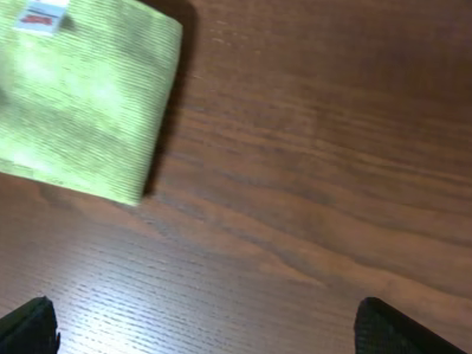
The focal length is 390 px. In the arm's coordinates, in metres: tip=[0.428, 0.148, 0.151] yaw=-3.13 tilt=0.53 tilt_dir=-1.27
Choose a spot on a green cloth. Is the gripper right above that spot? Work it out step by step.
Green cloth: pixel (59, 129)
Spot straight below the gripper: (241, 260)
Offset right in the picture ~ -0.117 m
Offset up in the picture ~ 0.085 m
Picture right, in the arm's axes = (cos(yaw), sin(yaw)) = (cos(-3.13), sin(-3.13)) = (-1.000, -0.012)
Picture up, in the arm's axes = (-sin(yaw), cos(yaw)) = (0.012, -1.000)
Move = offset right * picture right + offset up * picture up = -0.117 * (-1.000, -0.012) + 0.085 * (0.012, -1.000) = (0.118, -0.084) m
Goal = tip + move = (0.428, 0.148) + (0.118, -0.084) = (0.546, 0.064) m
Distance to move = sqrt(0.118**2 + (-0.084)**2) = 0.145 m
Lined up (within 0.02 m)? 0.145 >= 0.02, so no
